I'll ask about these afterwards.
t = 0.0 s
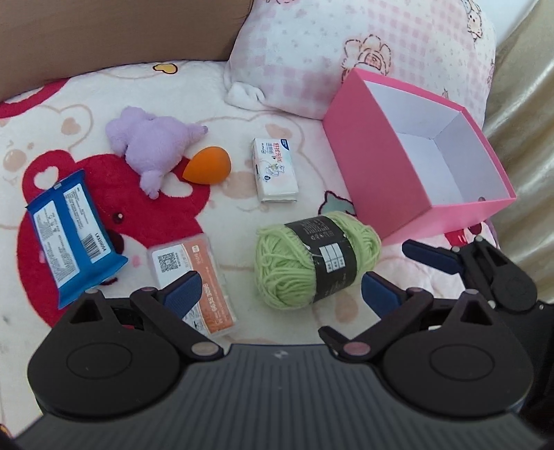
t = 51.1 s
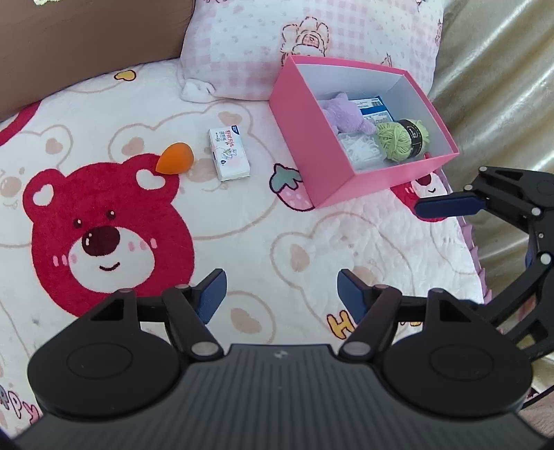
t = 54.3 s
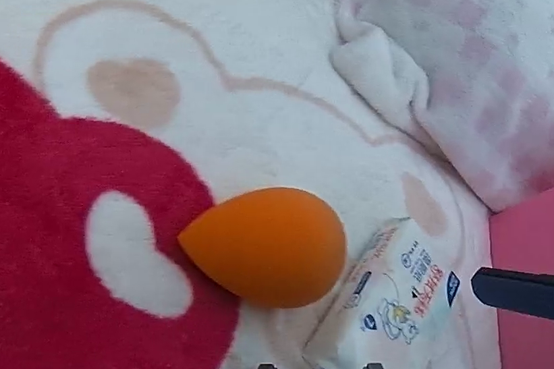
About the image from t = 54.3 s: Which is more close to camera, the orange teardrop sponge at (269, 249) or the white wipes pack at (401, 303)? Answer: The orange teardrop sponge
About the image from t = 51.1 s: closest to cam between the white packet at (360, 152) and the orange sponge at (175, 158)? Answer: The orange sponge
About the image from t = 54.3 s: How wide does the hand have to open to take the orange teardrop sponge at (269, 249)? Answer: 0.04 m
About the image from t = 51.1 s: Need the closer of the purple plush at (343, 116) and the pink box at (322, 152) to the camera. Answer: The pink box
